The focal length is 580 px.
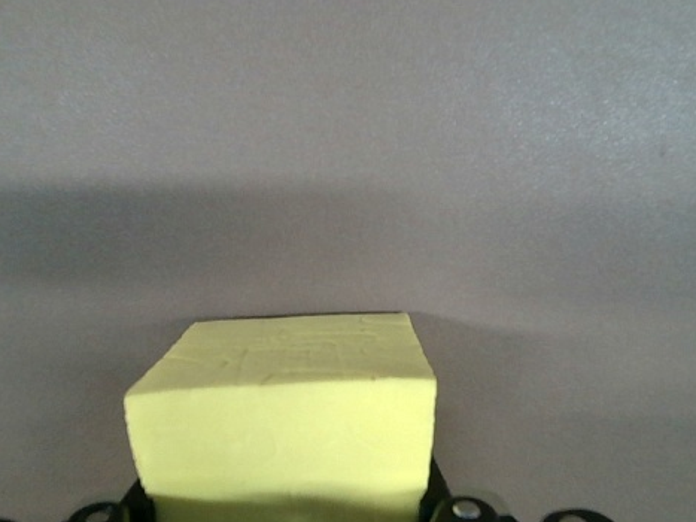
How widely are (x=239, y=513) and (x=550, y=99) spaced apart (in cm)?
13.5

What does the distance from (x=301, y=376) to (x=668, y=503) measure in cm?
13.6

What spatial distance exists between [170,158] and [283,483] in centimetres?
10.2

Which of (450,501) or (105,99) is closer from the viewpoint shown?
(450,501)

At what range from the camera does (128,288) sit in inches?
7.06

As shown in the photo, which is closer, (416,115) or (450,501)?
(450,501)

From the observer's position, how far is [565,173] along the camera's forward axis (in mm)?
168

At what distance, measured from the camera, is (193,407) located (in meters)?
0.116

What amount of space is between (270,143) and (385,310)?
0.061 metres

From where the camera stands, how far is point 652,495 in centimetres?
18.2

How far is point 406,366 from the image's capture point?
127mm

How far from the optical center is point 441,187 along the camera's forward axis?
170 millimetres

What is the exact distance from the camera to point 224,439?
11.6 cm

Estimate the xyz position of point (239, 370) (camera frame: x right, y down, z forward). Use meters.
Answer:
(-0.024, 0.024, 0.127)

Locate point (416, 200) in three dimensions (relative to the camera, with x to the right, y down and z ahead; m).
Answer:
(0.020, -0.018, 0.171)

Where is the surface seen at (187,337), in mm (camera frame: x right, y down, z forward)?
(-45, 21, 161)

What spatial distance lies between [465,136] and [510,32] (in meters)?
0.032

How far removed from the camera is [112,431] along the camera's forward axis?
7.36 inches

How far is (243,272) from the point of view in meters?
0.177
